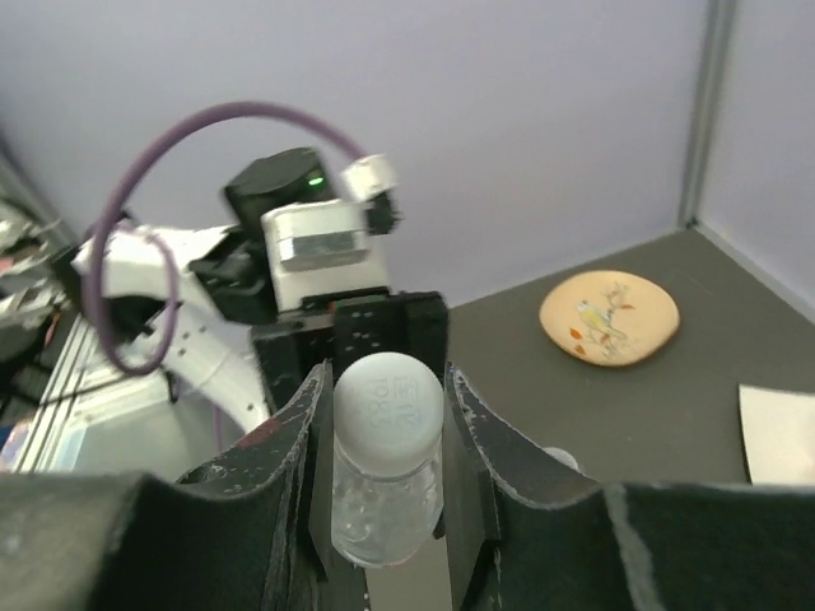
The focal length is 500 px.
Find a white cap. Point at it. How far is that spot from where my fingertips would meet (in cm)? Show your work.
Where the fingertips would meet: at (394, 377), depth ≈ 14.9 cm
White cap: at (389, 395), depth ≈ 13.6 cm
Ahead = object depth − fingertip depth = 13.6 − 14.9 = -1.3 cm
Right of the fingertips ≈ -0.1 cm
Down from the fingertips ≈ 0.3 cm
Distance = √(ahead² + right² + down²) = √((-1.3)² + (-0.1)² + 0.3²) = 1.3 cm
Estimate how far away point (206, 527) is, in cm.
4.3
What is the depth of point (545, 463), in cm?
8.0
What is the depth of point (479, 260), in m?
0.914
